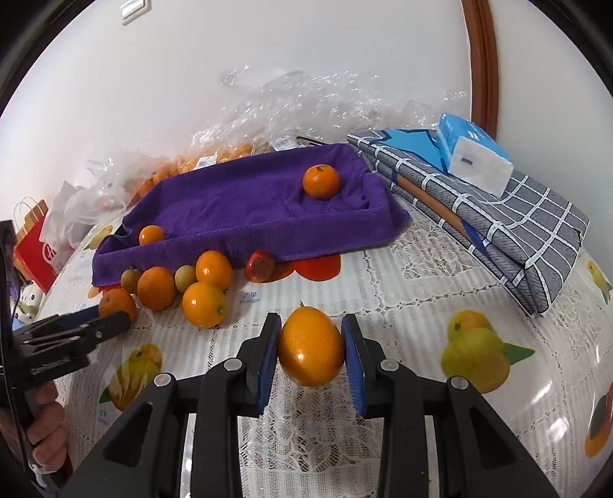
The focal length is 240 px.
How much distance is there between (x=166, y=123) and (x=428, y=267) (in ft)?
1.953

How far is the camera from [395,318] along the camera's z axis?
5.86 inches

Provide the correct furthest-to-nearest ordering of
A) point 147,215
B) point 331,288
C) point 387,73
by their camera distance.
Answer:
point 387,73 > point 147,215 > point 331,288

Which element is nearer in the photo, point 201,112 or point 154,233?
point 154,233

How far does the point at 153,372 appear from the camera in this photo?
0.132 meters

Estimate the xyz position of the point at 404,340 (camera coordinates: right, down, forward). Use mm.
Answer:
(60, 51, 136)

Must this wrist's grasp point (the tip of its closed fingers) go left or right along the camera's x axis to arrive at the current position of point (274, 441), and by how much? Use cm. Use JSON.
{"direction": "left", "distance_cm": 2.1}

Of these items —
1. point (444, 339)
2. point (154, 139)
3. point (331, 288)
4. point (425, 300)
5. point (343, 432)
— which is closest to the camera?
point (343, 432)

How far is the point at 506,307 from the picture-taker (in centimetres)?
13.5

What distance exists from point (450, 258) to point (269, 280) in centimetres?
15.8

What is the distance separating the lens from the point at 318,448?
9.3 cm

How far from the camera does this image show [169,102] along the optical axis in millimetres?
377

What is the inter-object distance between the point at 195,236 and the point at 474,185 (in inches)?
12.68

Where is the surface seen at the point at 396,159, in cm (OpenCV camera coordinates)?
(9.6, -11.4, 23.6)

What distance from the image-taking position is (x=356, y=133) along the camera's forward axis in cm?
30.6

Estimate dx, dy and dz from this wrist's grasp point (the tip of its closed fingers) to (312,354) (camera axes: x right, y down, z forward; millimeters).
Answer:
(0, 2, -39)

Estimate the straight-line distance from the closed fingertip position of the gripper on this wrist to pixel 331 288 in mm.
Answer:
52

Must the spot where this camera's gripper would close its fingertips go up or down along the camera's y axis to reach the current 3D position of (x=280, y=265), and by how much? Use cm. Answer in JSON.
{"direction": "up", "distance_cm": 3.2}

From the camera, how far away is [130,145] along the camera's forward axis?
0.424 meters

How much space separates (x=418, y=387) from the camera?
0.061m

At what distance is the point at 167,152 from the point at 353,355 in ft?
1.965

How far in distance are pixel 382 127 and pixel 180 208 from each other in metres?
0.384

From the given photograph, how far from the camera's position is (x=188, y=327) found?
16.2 centimetres

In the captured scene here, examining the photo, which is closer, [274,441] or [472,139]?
[274,441]

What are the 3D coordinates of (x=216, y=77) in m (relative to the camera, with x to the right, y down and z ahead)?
(-0.204, -0.393, 0.363)

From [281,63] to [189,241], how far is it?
0.433 meters

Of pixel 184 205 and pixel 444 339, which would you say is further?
pixel 184 205
